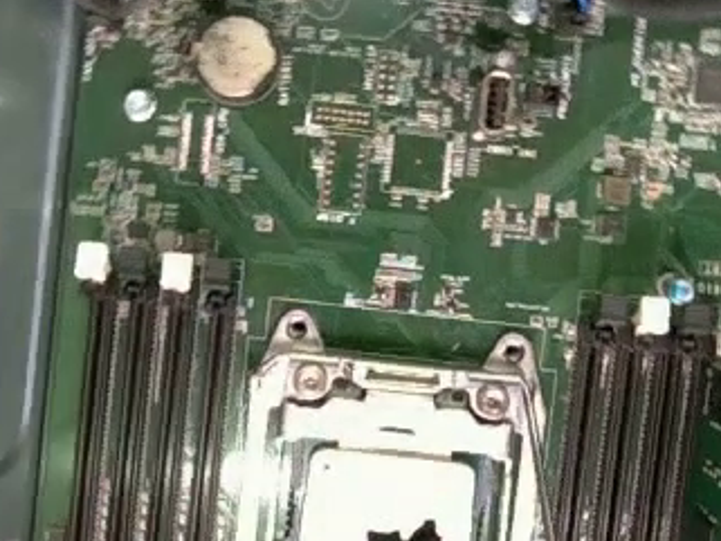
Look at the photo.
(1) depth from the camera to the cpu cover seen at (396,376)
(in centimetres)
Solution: 22.3
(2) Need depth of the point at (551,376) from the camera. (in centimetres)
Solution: 22.9
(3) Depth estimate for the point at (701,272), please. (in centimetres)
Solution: 22.8
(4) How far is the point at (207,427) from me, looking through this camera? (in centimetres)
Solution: 22.6
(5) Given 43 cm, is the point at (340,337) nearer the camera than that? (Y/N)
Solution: Y
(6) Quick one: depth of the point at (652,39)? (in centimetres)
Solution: 22.6
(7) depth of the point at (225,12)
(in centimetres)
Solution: 22.5
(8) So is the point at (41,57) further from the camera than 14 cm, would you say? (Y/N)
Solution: Y
